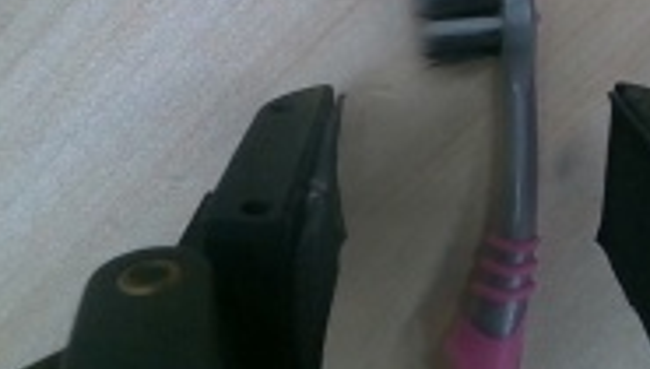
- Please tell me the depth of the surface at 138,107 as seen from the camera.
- 11.9 cm
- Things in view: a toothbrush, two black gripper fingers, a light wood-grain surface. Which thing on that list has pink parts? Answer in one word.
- Toothbrush
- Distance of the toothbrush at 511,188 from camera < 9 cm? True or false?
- False
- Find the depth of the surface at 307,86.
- 11.9 cm
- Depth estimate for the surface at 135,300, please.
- 6.8 cm
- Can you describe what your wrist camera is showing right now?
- A grey and pink toothbrush with dark bristles is between my two black gripper fingers, with its head toward the top of the view. Behind it is a pale surface with a wood-like grain. The picture is a little blurry, and the toothbrush runs out of view at the top and bottom.
